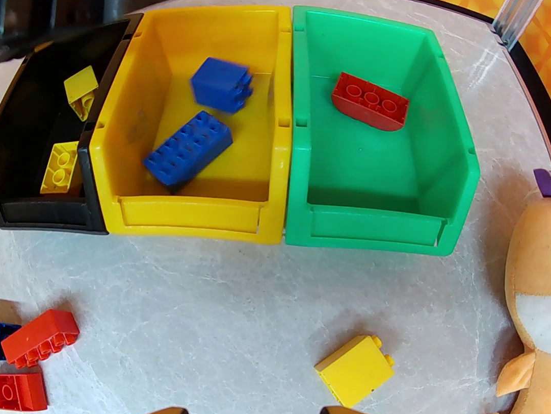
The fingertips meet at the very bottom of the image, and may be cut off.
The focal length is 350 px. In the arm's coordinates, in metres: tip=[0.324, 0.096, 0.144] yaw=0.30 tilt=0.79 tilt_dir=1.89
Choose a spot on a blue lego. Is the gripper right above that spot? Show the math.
Blue lego: at (220, 83)
Spot straight below the gripper: (253, 376)
Offset right in the picture ≈ -0.022 m
Offset up in the picture ≈ 0.214 m
Picture right, in the arm's axes = (cos(yaw), sin(yaw)) = (cos(0.30), sin(0.30)) = (0.955, 0.296)
Picture up, in the arm's axes = (-sin(yaw), cos(yaw)) = (-0.296, 0.955)
Move = offset right × picture right + offset up × picture up = -0.022 × (0.955, 0.296) + 0.214 × (-0.296, 0.955) = (-0.084, 0.198) m
Goal = tip + move = (0.324, 0.096) + (-0.084, 0.198) = (0.240, 0.294) m
Distance to move = √((-0.084)² + 0.198²) = 0.215 m
Lined up (within 0.02 m)? 0.215 ≥ 0.02, so no
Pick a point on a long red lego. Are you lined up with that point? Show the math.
Long red lego: at (21, 392)
Spot straight below the gripper: (253, 376)
Offset right in the picture ≈ -0.186 m
Offset up in the picture ≈ -0.030 m
Picture right, in the arm's axes = (cos(yaw), sin(yaw)) = (cos(0.30), sin(0.30)) = (0.955, 0.296)
Picture up, in the arm's axes = (-sin(yaw), cos(yaw)) = (-0.296, 0.955)
Move = offset right × picture right + offset up × picture up = -0.186 × (0.955, 0.296) + (-0.030) × (-0.296, 0.955) = (-0.169, -0.084) m
Goal = tip + move = (0.324, 0.096) + (-0.169, -0.084) = (0.155, 0.012) m
Distance to move = √((-0.169)² + (-0.084)²) = 0.189 m
Lined up (within 0.02 m)? 0.189 ≥ 0.02, so no
